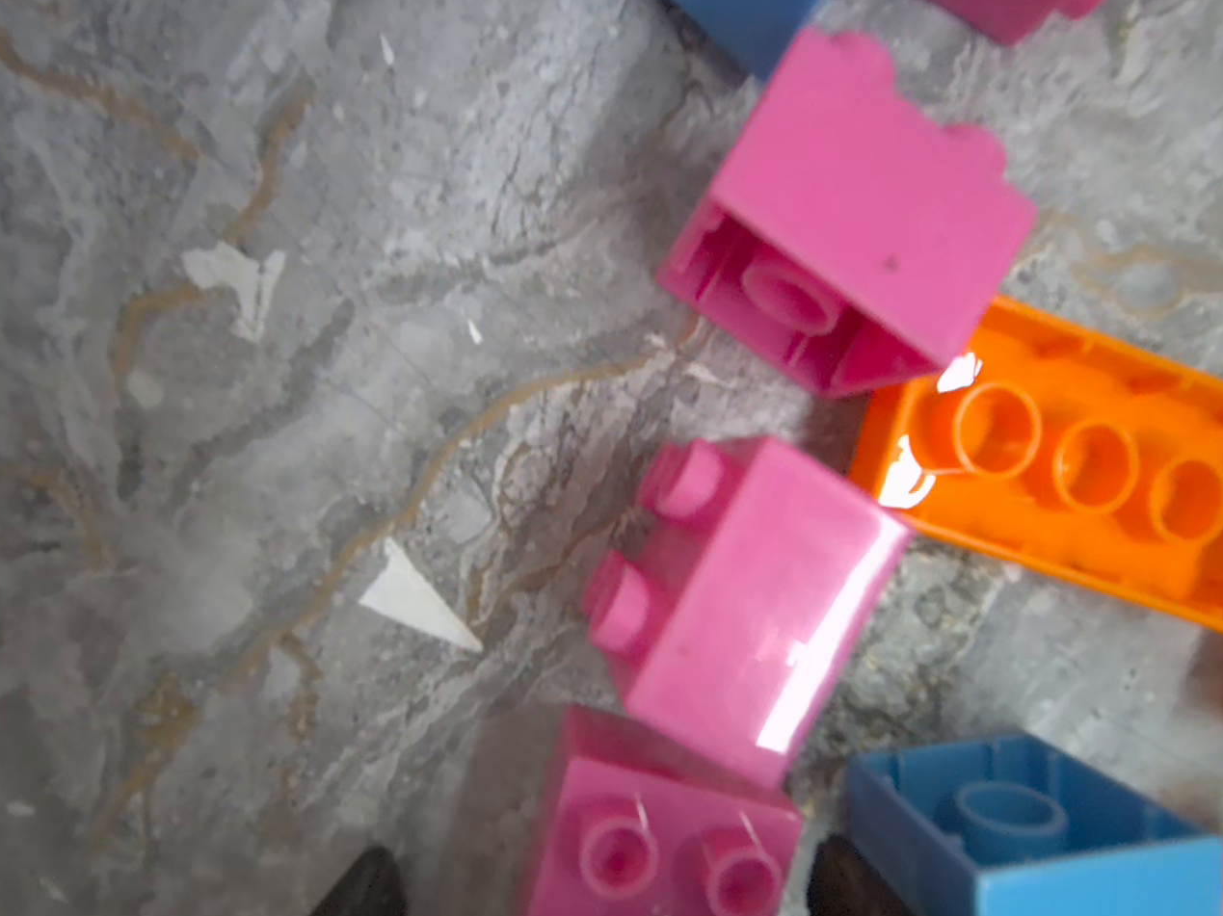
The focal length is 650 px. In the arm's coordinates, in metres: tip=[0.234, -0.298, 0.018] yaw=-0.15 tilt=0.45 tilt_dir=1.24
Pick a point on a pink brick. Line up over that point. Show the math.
Pink brick: pixel (650, 902)
Spot straight below the gripper: (597, 884)
Offset right in the image: about 0.005 m
Offset up in the image: about 0.004 m
Image right, in the arm's axes = (cos(yaw), sin(yaw)) = (cos(-0.15), sin(-0.15)) = (0.989, -0.149)
Image up, in the arm's axes = (-sin(yaw), cos(yaw)) = (0.149, 0.989)
Move = offset right * image right + offset up * image up = 0.005 * (0.989, -0.149) + 0.004 * (0.149, 0.989) = (0.006, 0.003) m
Target = tip + move = (0.234, -0.298) + (0.006, 0.003) = (0.240, -0.295) m
Length of the move = sqrt(0.006^2 + 0.003^2) = 0.007 m
Lined up before the move (within 0.02 m)? 0.007 < 0.02, so yes
